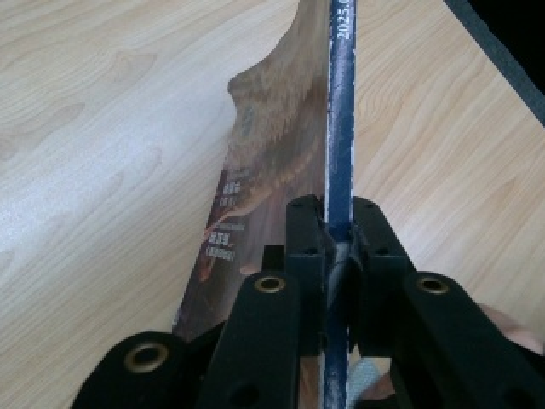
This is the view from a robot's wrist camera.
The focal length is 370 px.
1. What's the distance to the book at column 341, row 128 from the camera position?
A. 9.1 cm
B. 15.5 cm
A
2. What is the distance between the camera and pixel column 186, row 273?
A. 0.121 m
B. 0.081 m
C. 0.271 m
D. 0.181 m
C
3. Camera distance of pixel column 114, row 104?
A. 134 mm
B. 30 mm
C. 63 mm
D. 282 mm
D
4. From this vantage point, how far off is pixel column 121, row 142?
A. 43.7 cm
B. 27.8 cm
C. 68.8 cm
B
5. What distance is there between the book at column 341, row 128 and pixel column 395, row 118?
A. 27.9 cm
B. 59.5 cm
A
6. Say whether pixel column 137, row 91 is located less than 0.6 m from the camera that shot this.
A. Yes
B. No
A
